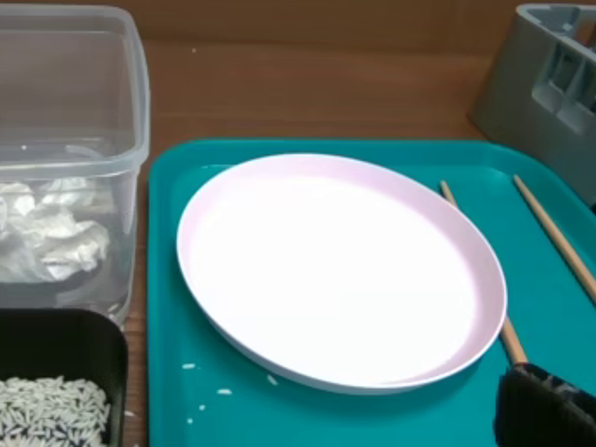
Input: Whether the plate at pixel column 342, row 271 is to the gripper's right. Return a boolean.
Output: true
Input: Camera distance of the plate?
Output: 0.333 m
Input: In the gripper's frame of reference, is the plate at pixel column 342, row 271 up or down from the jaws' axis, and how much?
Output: 0.119 m down
